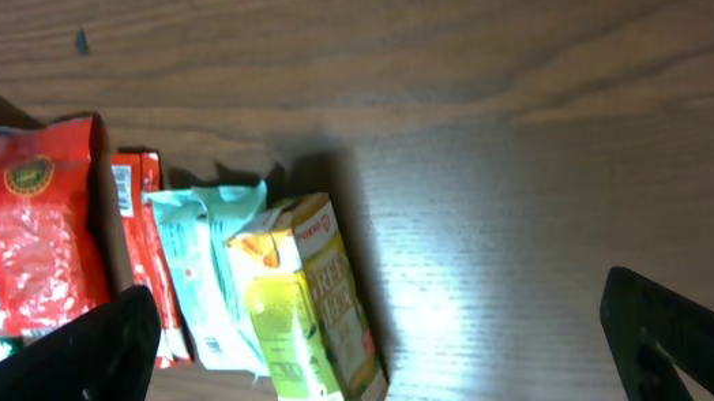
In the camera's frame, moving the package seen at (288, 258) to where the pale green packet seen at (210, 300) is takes 5.4 cm to the left, 3.6 cm down and 4.8 cm forward.
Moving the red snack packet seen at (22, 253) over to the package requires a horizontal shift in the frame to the right.
